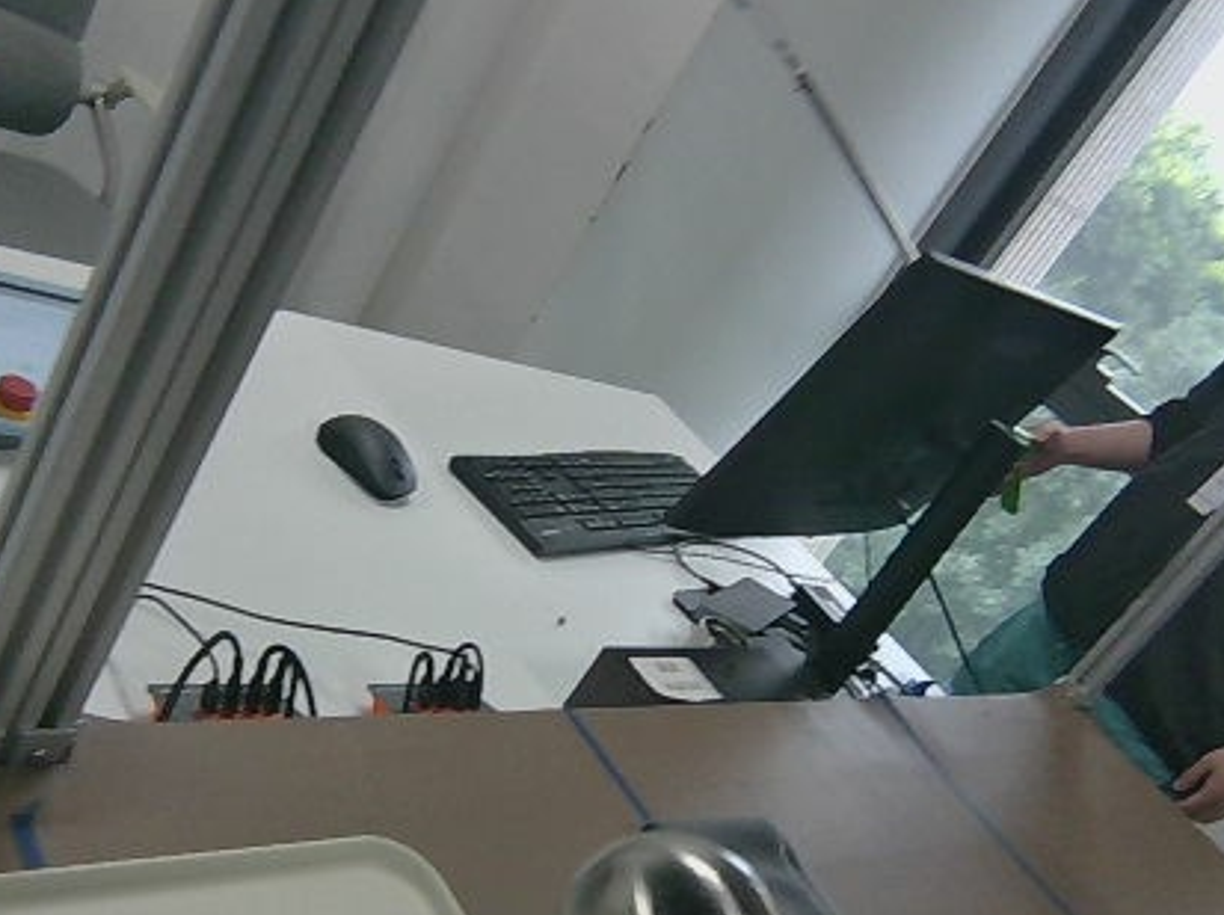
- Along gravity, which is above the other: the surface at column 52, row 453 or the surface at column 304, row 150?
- The surface at column 304, row 150
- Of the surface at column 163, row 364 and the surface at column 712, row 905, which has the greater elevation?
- The surface at column 712, row 905
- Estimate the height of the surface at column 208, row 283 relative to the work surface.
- 23.4 centimetres
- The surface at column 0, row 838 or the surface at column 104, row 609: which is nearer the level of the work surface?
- The surface at column 0, row 838
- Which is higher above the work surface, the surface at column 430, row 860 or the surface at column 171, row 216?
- The surface at column 171, row 216
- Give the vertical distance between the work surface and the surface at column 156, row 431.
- 17.7 centimetres
